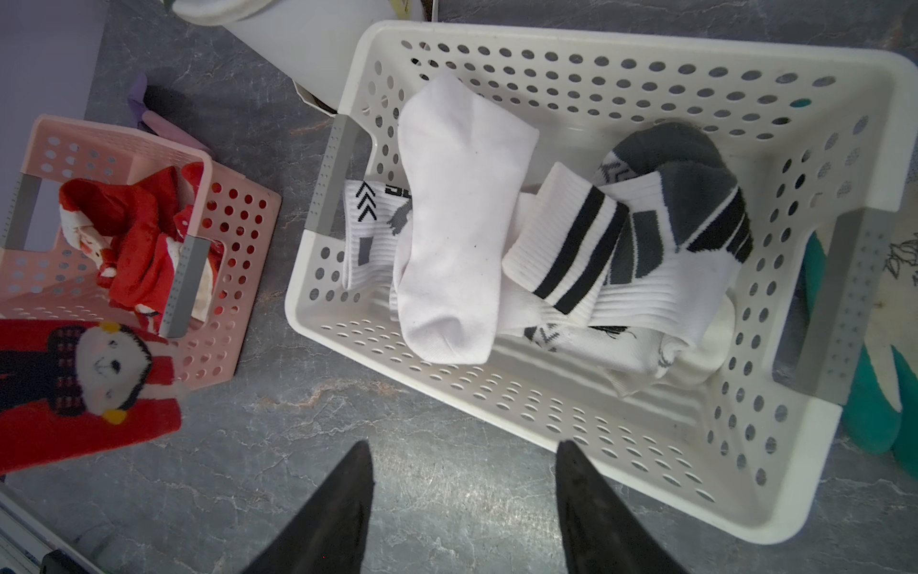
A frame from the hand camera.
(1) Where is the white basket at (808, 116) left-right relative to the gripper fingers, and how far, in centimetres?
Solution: right: 18.6 centimetres
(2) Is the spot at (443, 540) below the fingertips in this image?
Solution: yes
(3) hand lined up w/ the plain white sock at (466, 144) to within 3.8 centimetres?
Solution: no
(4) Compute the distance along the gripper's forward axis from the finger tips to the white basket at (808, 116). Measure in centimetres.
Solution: 13.1 centimetres
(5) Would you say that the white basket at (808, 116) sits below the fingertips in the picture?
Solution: no
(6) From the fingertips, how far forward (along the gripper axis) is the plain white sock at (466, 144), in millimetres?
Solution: 157 millimetres
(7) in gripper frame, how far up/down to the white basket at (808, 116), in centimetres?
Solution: up: 8.4 centimetres
